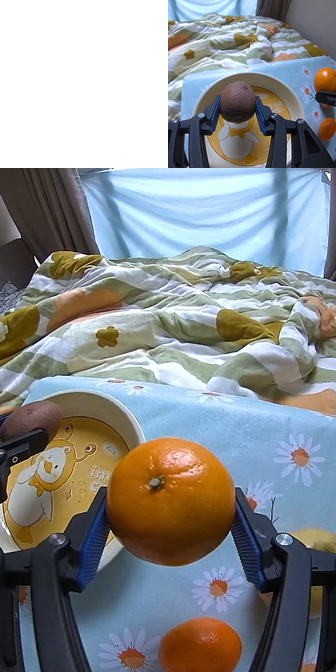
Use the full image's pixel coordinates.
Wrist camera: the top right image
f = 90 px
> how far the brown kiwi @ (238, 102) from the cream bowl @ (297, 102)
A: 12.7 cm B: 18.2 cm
A
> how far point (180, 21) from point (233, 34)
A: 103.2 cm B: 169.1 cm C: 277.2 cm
A
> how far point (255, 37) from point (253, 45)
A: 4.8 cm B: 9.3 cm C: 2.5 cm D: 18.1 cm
D
